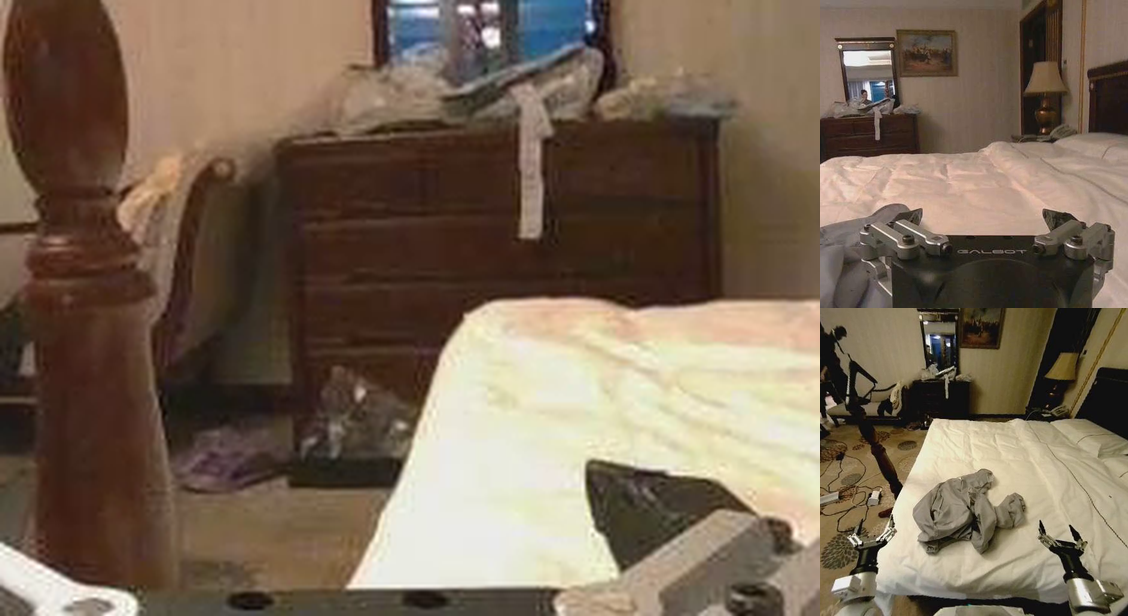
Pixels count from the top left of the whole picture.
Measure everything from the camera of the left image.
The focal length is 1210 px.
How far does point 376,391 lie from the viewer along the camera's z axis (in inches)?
134.29

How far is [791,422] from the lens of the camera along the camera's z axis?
1180 millimetres

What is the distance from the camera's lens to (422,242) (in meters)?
3.346

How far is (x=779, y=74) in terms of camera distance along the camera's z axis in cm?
369.0

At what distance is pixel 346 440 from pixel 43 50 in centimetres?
257.8

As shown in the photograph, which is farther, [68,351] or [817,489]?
[817,489]

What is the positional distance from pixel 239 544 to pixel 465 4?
1.838 metres

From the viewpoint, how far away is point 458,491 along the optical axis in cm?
97.6

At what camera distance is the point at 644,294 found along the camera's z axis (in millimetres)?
3288

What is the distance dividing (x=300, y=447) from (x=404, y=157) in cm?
83.9

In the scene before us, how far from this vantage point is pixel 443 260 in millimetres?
3347

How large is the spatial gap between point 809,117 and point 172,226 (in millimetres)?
1922

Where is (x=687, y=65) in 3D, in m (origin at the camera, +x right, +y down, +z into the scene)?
(0.825, -0.738, 3.709)

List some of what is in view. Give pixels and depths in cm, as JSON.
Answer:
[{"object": "brown pole stand", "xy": [56, 74], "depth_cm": 73.0}]

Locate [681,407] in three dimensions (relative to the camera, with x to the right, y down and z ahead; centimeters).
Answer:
(26.5, 9.6, 125.4)

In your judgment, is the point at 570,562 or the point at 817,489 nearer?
the point at 570,562

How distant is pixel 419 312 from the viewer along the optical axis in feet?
11.083
